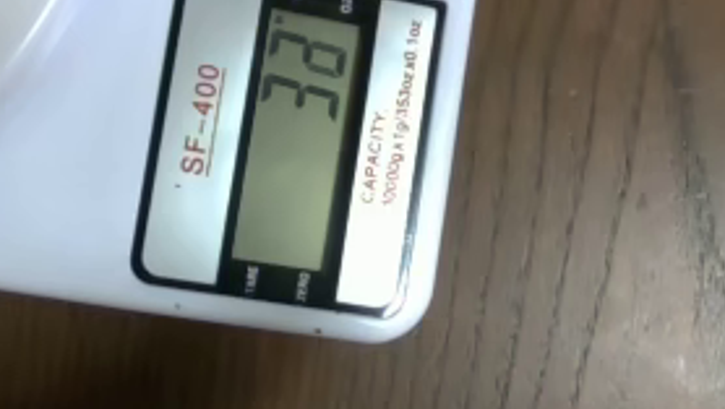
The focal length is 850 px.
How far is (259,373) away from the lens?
188 millimetres

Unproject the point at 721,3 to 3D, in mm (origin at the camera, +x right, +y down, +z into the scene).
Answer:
(86, -48, 203)

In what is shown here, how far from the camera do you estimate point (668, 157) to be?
200 mm

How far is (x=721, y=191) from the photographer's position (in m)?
0.201

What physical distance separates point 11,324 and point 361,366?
0.078m

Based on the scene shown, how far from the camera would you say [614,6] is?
0.201 metres

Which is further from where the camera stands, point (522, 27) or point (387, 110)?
point (522, 27)

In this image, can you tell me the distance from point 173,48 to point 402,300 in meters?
0.070

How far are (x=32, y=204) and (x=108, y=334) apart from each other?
0.123ft

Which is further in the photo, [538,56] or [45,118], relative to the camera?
[538,56]

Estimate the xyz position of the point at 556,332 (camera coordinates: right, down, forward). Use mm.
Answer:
(44, 29, 195)

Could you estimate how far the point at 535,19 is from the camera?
19.9 centimetres

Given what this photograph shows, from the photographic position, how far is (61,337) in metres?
0.185

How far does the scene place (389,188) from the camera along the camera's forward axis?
0.582 ft

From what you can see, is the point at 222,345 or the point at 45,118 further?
the point at 222,345

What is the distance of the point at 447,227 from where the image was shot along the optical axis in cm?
19.4

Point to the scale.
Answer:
(92, 61)

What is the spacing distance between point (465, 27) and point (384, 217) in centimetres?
4.5
